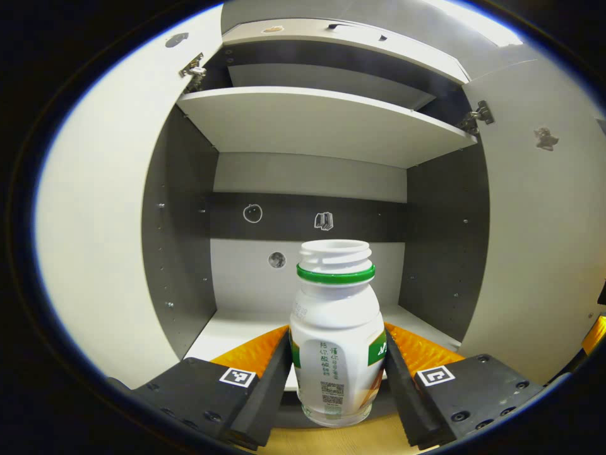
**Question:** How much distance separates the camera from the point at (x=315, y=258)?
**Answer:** 9.0 centimeters

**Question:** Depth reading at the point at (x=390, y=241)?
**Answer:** 48.6 centimeters

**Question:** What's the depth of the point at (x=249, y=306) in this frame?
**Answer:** 46.6 centimeters

